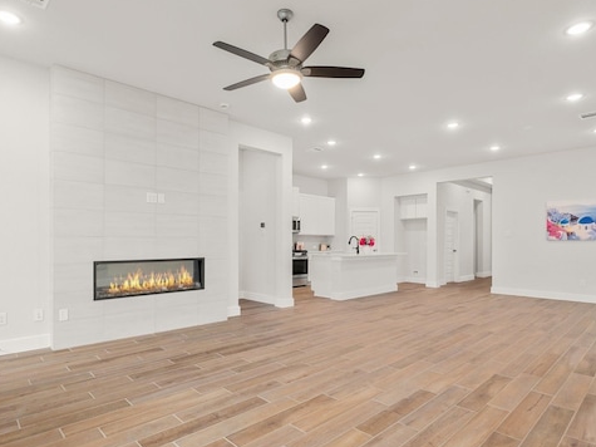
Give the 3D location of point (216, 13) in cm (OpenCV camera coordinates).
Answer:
(-68, -173, 301)

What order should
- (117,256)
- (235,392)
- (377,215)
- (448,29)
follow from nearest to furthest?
(235,392) → (448,29) → (117,256) → (377,215)

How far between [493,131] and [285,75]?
462 centimetres

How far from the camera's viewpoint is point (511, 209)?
26.2ft

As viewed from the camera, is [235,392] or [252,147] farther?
[252,147]

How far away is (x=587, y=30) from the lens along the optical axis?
129 inches

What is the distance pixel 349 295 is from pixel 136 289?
4.27 m

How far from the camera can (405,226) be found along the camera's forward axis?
1080cm

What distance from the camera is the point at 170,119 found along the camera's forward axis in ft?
15.4

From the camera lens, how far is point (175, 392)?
2.65 meters

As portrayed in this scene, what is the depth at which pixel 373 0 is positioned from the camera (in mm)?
2869

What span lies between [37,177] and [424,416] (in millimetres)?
4314

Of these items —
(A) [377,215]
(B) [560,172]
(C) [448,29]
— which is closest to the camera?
(C) [448,29]

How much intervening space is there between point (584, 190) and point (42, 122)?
8901 mm

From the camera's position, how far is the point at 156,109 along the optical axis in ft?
15.0

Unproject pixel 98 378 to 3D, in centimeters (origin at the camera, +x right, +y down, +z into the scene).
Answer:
(-169, 131, 290)

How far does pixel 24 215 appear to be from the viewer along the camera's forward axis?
3686 mm

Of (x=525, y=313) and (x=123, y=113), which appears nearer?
(x=123, y=113)

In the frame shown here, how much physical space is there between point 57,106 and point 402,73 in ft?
12.4

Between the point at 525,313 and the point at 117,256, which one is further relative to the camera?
the point at 525,313

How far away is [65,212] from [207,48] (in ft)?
7.51

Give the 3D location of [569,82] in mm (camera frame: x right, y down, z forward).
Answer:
(3136, -1626, 4317)

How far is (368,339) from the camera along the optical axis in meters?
4.17
